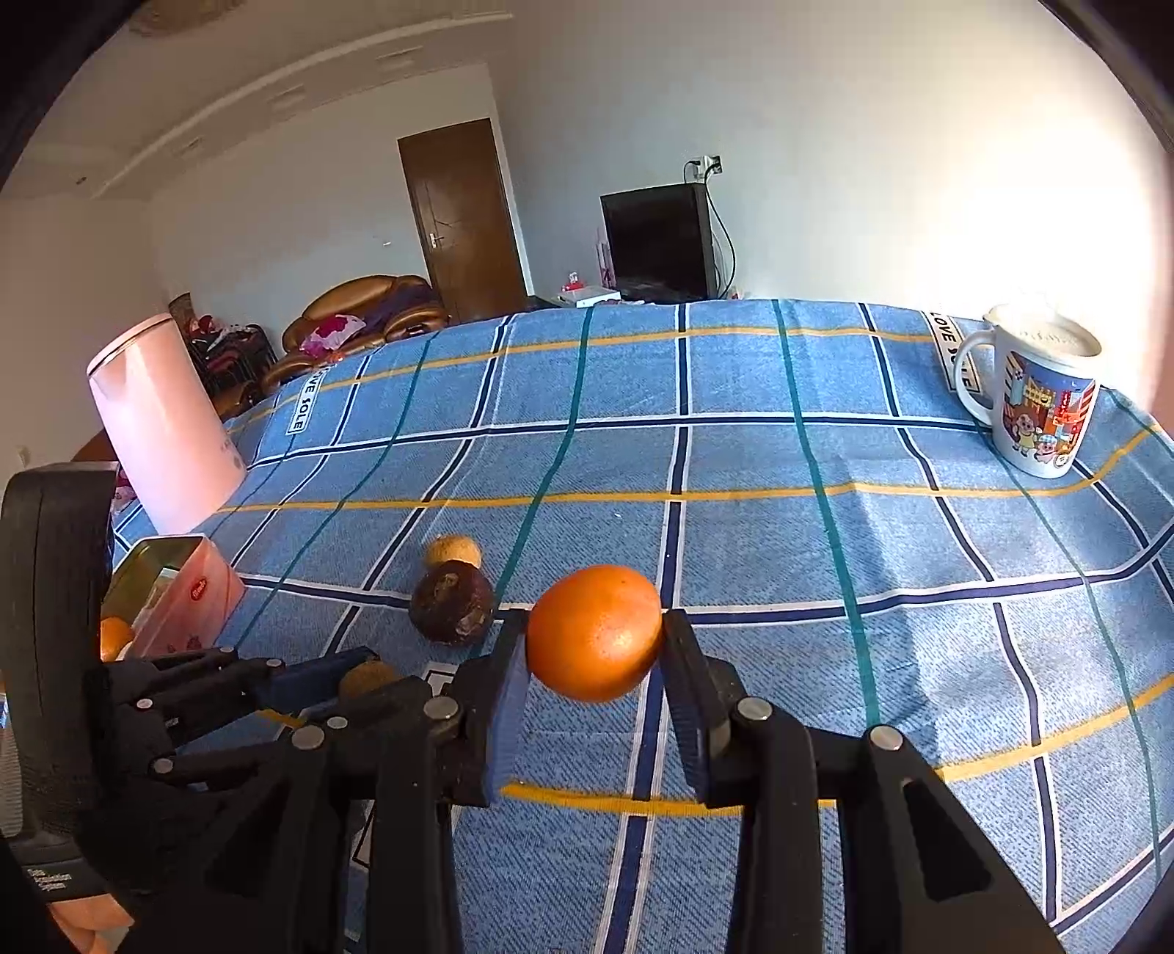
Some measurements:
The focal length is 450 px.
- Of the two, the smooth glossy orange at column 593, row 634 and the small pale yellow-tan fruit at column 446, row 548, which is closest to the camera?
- Of the smooth glossy orange at column 593, row 634 and the small pale yellow-tan fruit at column 446, row 548, the camera is closer to the smooth glossy orange.
